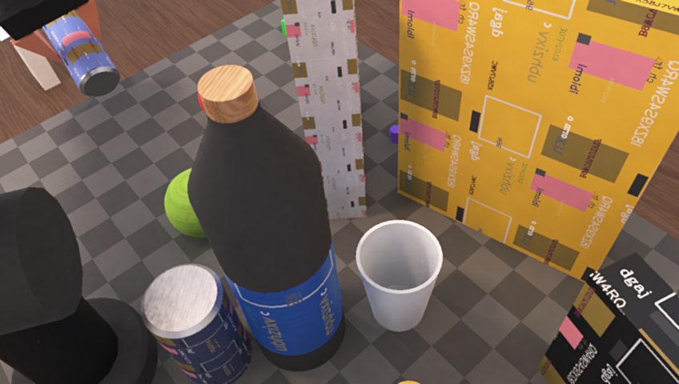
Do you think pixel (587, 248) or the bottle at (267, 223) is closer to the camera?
bottle at (267, 223)
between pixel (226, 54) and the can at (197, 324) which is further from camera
pixel (226, 54)
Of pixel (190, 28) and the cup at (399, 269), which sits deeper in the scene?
pixel (190, 28)
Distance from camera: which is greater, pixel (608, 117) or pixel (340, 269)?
pixel (340, 269)
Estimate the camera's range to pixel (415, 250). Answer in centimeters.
50.3
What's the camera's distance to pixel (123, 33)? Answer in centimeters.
201.2
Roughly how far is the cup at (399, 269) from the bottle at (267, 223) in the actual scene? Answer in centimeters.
23.8
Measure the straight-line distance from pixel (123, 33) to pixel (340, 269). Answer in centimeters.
178.1
